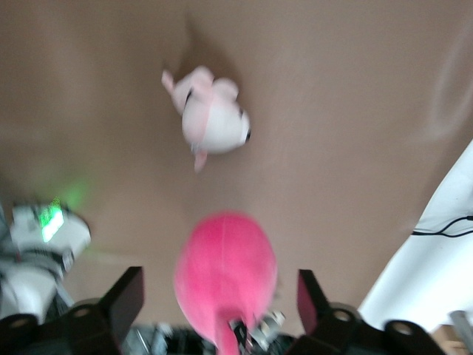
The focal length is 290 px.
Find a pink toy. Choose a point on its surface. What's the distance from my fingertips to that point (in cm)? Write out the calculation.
Where the fingertips would meet: at (220, 289), depth ~ 16.4 cm
Pink toy: at (216, 125), depth ~ 42.7 cm
Ahead = object depth - fingertip depth = 42.7 - 16.4 = 26.3 cm
Right of the fingertips ~ -2.3 cm
Down from the fingertips ~ -14.5 cm
Distance = sqrt(ahead**2 + right**2 + down**2) = sqrt(26.3**2 + (-2.3)**2 + (-14.5)**2) = 30.1 cm
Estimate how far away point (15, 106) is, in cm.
61.9
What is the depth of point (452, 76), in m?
0.522
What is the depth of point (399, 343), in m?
0.091
